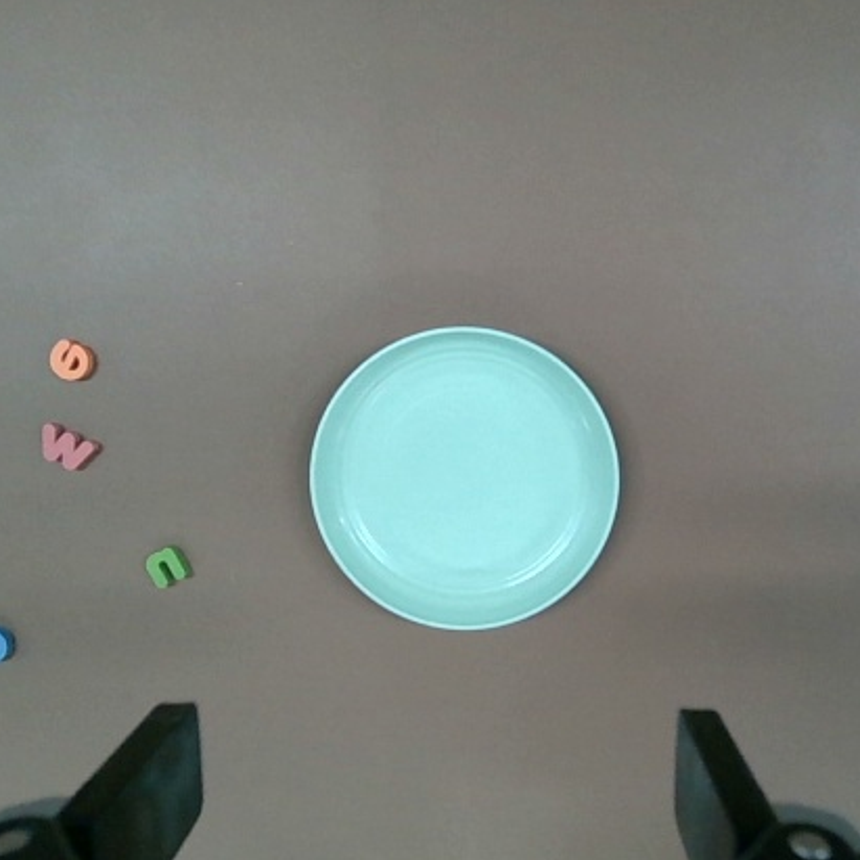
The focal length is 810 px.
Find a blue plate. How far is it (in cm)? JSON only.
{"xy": [463, 480], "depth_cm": 54.0}
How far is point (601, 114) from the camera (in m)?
0.510
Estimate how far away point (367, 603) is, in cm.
55.8
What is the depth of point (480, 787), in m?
0.575
